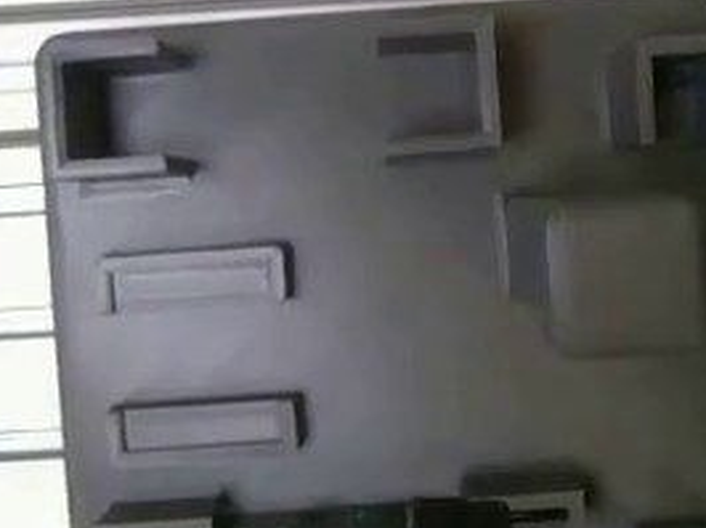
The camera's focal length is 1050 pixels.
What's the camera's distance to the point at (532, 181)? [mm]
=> Approx. 325mm.
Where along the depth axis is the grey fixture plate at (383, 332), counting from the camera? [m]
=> Approx. 0.328m.
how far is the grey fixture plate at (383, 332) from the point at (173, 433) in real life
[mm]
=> Approx. 71mm.
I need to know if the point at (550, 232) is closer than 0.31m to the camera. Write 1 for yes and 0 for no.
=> 1
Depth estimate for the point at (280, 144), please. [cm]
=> Approx. 32.6cm.
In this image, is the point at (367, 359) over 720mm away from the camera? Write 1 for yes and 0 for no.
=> 0
